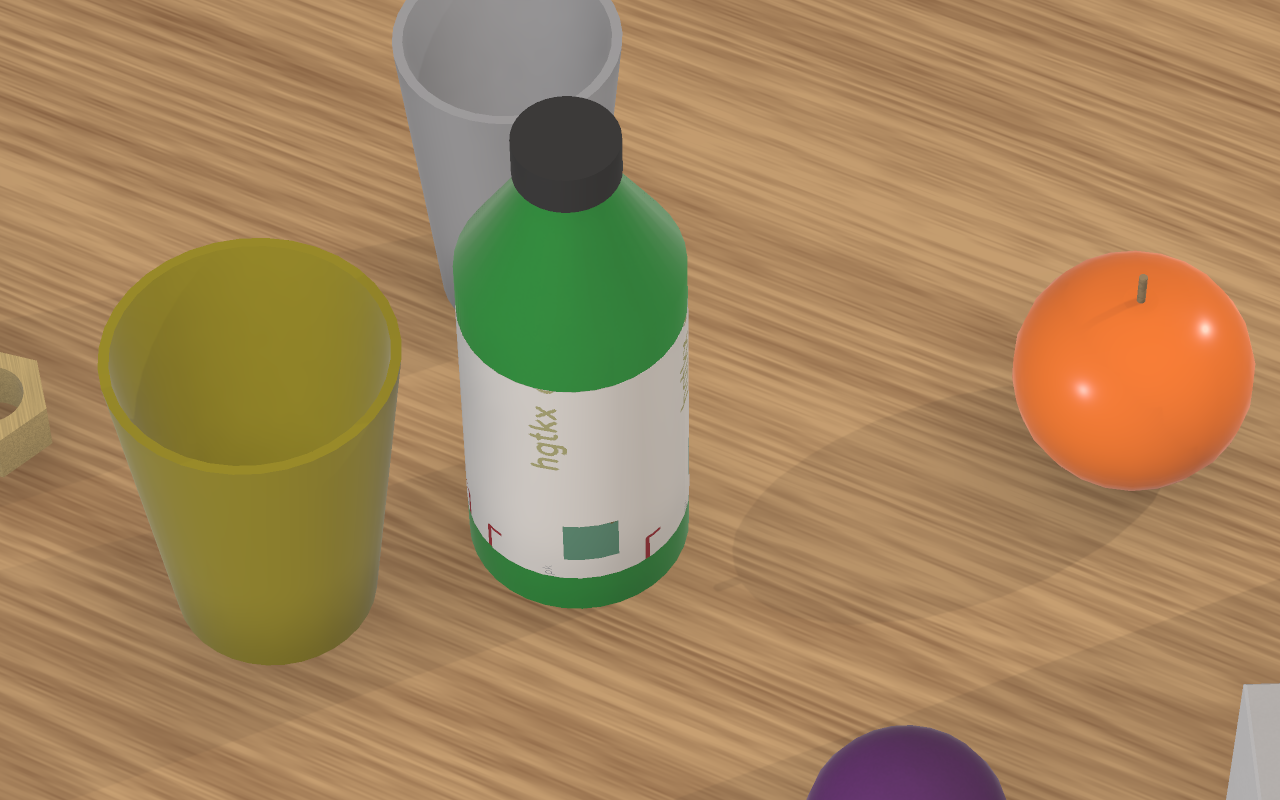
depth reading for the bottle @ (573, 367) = 4.3 ft
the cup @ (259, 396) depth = 4.5 ft
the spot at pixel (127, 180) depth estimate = 4.9 ft
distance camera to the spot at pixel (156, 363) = 4.4 ft
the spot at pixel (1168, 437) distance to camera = 4.5 ft
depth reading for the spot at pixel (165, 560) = 4.5 ft
